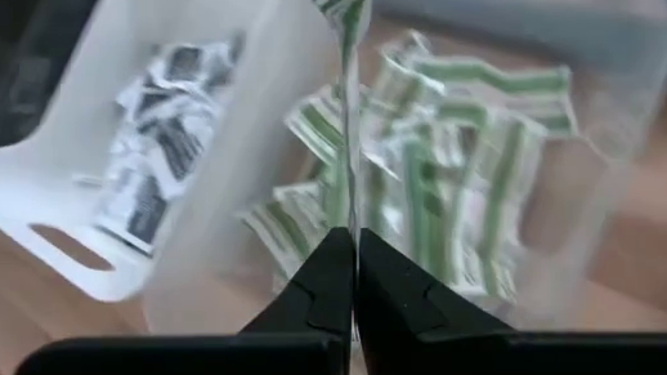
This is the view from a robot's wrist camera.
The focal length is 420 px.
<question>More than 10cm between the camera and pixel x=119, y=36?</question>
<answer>yes</answer>
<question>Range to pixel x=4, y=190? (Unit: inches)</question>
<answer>The estimated depth of pixel x=4, y=190 from the camera is 8.6in.</answer>
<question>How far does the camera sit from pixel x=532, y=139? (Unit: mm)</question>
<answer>The range from the camera to pixel x=532, y=139 is 188mm.</answer>
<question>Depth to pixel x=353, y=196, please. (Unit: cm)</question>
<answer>Pixel x=353, y=196 is at a depth of 18.3cm.</answer>
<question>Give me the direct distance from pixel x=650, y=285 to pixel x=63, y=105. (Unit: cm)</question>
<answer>Pixel x=650, y=285 and pixel x=63, y=105 are 31.9cm apart.</answer>
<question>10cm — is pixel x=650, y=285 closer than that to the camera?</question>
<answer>no</answer>
